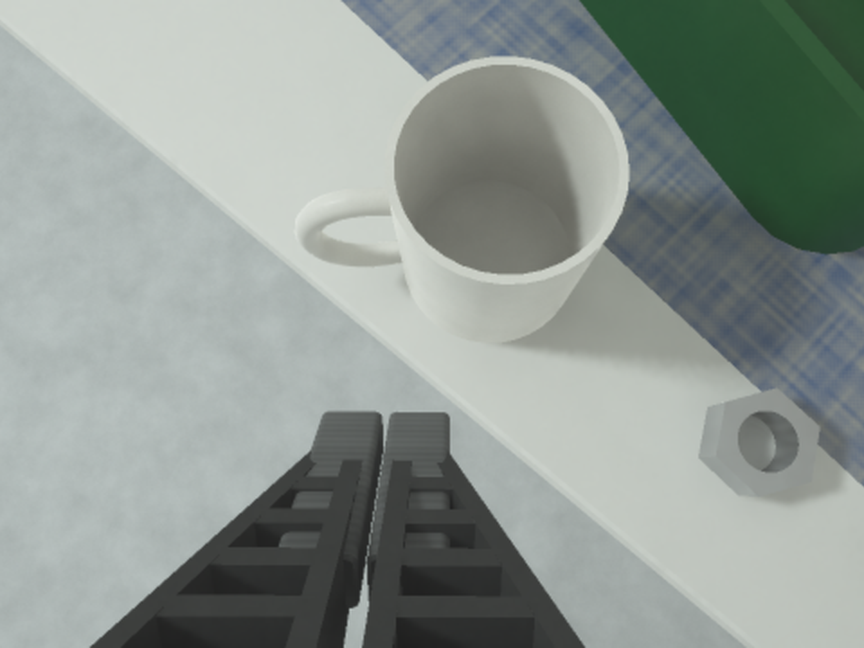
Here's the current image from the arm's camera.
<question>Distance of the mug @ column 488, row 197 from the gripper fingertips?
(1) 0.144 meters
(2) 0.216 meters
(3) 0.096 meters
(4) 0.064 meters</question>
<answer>(2)</answer>
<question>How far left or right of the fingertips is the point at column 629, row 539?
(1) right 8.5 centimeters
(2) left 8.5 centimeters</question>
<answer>(1)</answer>
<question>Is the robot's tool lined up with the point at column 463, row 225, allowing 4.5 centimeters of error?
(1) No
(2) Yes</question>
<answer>(2)</answer>
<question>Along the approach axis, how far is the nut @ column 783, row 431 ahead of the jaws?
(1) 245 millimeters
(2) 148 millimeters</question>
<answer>(2)</answer>
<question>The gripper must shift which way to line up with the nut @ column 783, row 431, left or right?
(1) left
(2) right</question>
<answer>(2)</answer>
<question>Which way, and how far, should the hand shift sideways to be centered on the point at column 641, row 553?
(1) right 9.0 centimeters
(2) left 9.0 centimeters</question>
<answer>(1)</answer>
